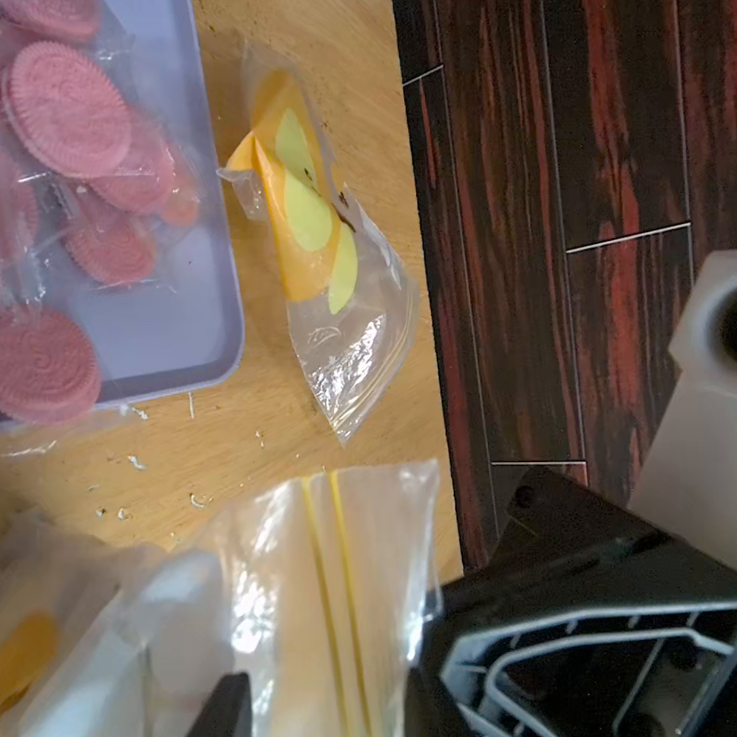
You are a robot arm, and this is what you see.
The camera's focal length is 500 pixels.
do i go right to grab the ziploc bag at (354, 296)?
Yes
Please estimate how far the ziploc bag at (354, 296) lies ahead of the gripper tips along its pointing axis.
25.3 cm or so.
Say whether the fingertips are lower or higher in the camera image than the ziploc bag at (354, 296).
In the camera image, the fingertips appear lower than the ziploc bag at (354, 296).
